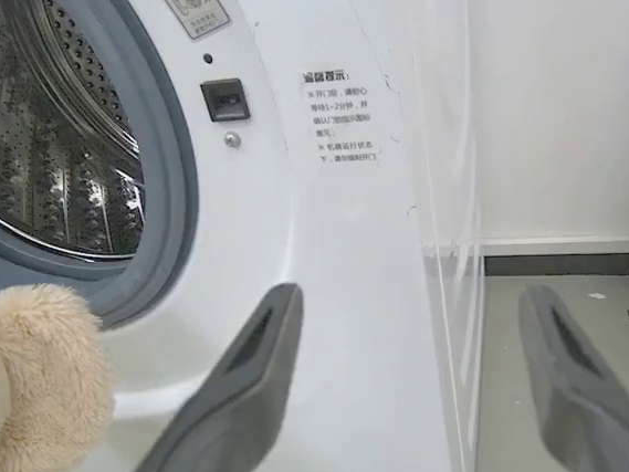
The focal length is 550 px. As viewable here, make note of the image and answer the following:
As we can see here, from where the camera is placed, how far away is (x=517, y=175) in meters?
0.782

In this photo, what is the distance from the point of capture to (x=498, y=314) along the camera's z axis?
81.8 centimetres

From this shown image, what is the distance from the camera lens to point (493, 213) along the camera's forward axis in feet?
2.725

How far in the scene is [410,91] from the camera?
0.887ft

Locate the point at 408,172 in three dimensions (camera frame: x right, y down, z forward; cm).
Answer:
(4.8, -3.3, 27.5)

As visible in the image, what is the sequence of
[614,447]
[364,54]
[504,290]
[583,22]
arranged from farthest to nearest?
[504,290]
[583,22]
[364,54]
[614,447]

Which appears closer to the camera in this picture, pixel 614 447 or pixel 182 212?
pixel 614 447

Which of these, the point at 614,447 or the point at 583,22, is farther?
the point at 583,22

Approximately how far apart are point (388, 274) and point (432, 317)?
4.2 centimetres

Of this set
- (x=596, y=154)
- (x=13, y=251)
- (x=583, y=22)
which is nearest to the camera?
(x=13, y=251)

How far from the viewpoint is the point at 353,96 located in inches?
10.36

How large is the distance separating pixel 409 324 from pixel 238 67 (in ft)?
0.570

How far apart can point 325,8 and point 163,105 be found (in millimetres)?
118

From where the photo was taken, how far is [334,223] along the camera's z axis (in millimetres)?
304

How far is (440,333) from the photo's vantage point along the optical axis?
345mm

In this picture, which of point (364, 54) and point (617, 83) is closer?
point (364, 54)

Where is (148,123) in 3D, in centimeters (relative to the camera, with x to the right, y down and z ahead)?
(-9.1, -6.3, 32.6)

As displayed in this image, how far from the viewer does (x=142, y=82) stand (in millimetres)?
314

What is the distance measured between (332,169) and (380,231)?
43 mm

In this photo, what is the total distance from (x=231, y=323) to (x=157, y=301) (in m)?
0.057

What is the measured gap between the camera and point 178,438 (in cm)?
7.7

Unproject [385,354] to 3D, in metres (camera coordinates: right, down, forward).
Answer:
(0.045, 0.076, 0.348)

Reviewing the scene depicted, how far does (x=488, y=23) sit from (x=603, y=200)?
30.6 centimetres
